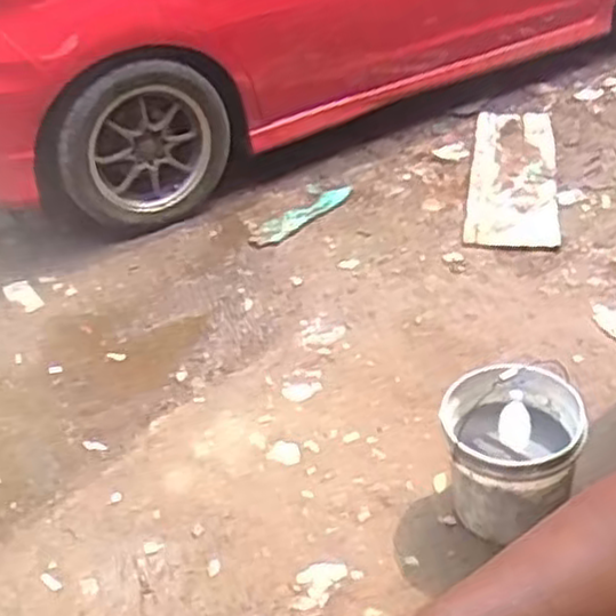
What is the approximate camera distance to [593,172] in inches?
109.89

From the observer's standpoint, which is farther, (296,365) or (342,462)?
(296,365)

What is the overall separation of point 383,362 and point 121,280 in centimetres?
92.3

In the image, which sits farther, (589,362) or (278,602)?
(589,362)

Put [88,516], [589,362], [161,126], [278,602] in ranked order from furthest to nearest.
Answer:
[161,126]
[589,362]
[88,516]
[278,602]

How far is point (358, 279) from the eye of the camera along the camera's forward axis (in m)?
2.426

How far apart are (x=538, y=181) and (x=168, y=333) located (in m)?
1.302

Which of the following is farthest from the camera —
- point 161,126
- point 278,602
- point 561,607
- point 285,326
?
point 161,126

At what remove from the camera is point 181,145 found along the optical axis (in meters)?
2.714

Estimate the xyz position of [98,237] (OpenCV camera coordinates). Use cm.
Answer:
(-64.8, -21.9, 264.2)

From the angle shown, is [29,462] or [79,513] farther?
[29,462]

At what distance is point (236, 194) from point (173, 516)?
4.438 feet

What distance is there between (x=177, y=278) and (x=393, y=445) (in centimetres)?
97.9

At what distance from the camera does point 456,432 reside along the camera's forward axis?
164.3 cm

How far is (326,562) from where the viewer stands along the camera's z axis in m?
1.634

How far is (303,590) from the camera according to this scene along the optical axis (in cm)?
158.7

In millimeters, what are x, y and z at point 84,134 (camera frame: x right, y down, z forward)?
(-642, -497, 2453)

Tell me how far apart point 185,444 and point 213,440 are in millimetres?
63

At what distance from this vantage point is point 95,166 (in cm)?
252.6

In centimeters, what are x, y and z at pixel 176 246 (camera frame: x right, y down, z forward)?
(-41.2, -19.3, 267.1)

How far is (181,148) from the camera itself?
2.721 metres

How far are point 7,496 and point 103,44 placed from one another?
141.5 centimetres

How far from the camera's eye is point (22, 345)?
2.390 metres
